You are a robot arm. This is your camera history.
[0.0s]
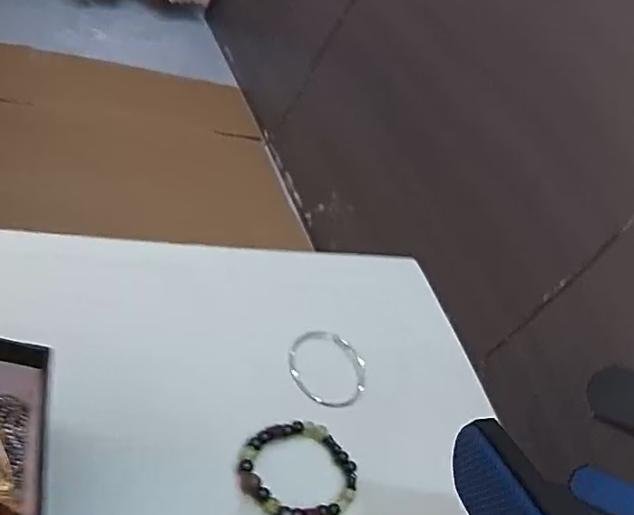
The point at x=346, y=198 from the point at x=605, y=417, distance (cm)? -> 94.5 centimetres
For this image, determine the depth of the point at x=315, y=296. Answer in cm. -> 37.2 centimetres
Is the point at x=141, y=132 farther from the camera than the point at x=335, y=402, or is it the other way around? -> the point at x=141, y=132
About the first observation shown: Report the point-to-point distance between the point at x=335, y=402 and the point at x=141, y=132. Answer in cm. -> 95.2 centimetres
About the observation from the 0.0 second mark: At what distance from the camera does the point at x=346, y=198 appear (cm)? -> 108.3 centimetres
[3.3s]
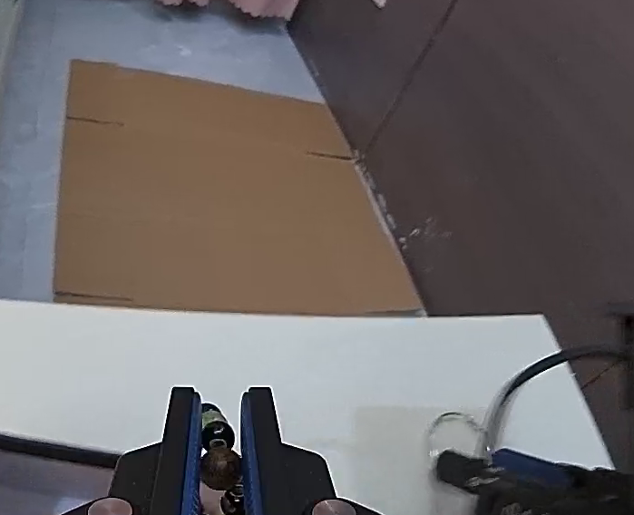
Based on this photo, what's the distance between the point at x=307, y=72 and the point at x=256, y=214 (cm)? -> 68.3 centimetres
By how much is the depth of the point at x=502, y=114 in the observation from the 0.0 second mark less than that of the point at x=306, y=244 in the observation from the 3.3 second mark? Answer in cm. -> 26.5 centimetres
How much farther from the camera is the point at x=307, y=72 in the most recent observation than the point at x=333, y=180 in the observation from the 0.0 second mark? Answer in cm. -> 44.4 centimetres
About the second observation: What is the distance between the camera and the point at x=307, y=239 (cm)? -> 107.6 centimetres
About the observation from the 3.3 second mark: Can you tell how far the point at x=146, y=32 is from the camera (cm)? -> 137.4 centimetres
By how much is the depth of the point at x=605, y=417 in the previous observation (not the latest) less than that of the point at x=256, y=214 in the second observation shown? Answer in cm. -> 91.1 centimetres
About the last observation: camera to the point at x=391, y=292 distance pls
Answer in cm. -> 107.5 centimetres
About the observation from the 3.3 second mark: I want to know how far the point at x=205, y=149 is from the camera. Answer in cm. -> 113.2 centimetres
